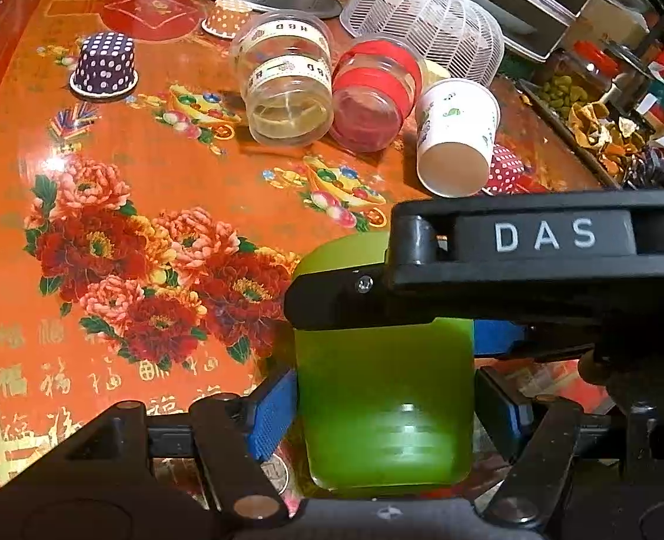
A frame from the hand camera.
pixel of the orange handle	no orange handle in this image
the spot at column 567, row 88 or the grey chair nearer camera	no grey chair visible
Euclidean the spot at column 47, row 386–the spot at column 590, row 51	72.9 centimeters
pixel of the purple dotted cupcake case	column 106, row 63
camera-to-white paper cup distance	27.8 centimeters
